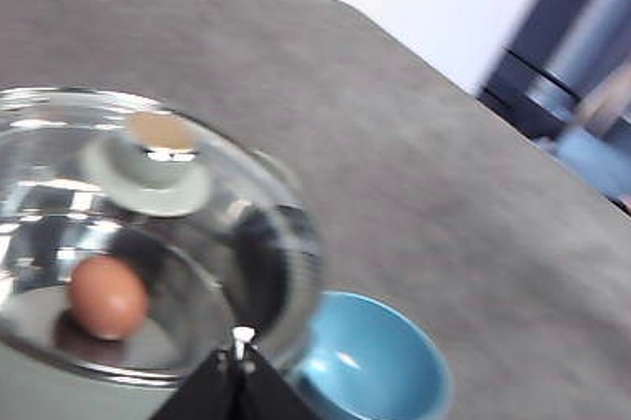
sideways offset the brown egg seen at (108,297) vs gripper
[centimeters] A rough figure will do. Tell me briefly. That's 7 centimeters to the left.
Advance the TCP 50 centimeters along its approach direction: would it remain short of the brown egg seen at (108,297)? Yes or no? No
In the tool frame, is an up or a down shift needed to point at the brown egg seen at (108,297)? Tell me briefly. The gripper should go down.
